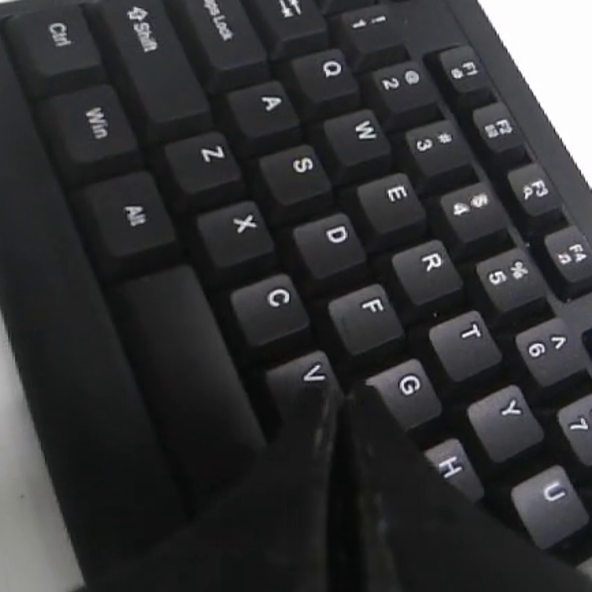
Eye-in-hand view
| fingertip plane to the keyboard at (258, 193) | 52 mm |
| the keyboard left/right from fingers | 17 mm left |
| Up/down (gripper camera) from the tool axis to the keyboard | up |
